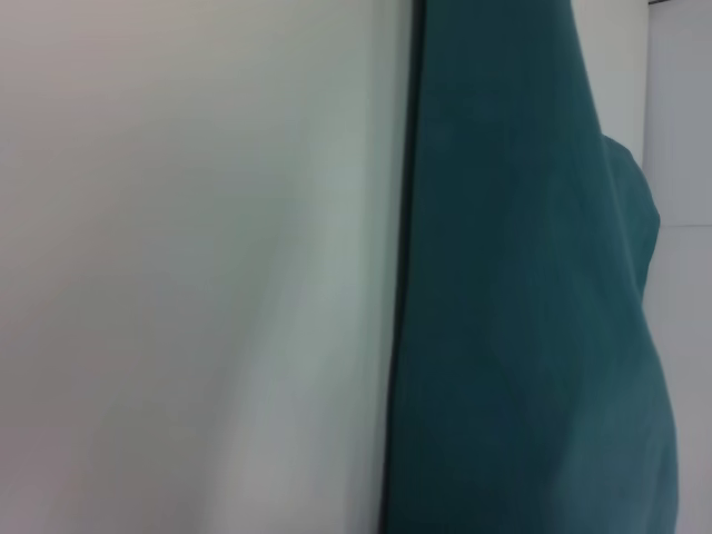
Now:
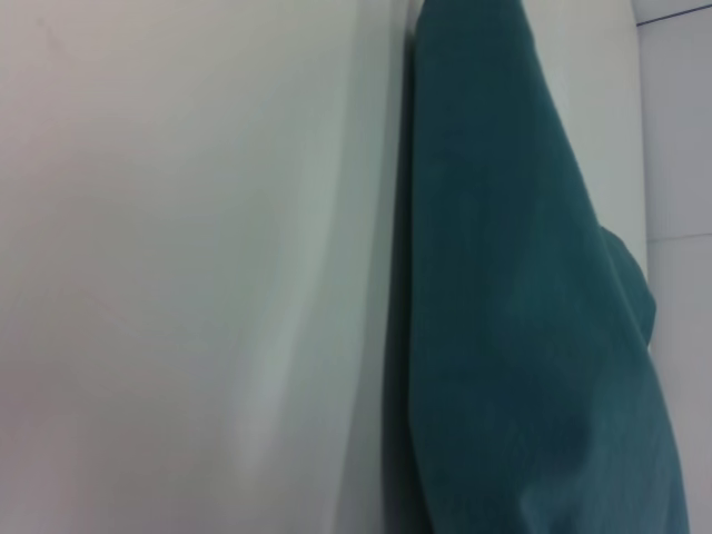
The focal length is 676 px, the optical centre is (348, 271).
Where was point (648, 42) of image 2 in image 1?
[660, 20]
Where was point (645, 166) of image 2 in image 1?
[645, 148]
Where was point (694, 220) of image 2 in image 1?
[691, 208]
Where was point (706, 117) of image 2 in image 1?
out of view
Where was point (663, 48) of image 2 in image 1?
[675, 27]
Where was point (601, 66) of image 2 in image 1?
[612, 26]
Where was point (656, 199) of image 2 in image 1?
[653, 183]
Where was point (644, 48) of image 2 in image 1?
[656, 26]
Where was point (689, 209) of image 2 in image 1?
[686, 196]
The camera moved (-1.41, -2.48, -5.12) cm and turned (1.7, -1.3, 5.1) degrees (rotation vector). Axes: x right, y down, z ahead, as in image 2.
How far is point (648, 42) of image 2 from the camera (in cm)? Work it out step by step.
In image 1: (660, 20)
Lens distortion: small
Corrected for the turn = (660, 20) rotated by (-1.7, 1.3, -5.1) degrees = (652, 13)
Shift in y = 13 - 42 = -29 px
Pixels from centre = 13 - 271 = -258 px
Depth = (focal length * move down - pixels from centre * move ahead) / shift = (676 * (-2.48) - (-258) * (-5.12)) / (-29) = (-1676.48 - 1320.96) / (-29) = -2997.44 / (-29) = 103.4 cm
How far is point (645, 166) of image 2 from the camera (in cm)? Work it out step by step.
In image 1: (645, 148)
Lens distortion: small
Corrected for the turn = (645, 148) rotated by (-1.7, 1.3, -5.1) degrees = (650, 141)
Shift in y = 141 - 166 = -25 px
Pixels from centre = 141 - 271 = -130 px
Depth = (focal length * move down - pixels from centre * move ahead) / shift = (676 * (-2.48) - (-130) * (-5.12)) / (-25) = (-1676.48 - 665.6) / (-25) = -2342.08 / (-25) = 93.7 cm
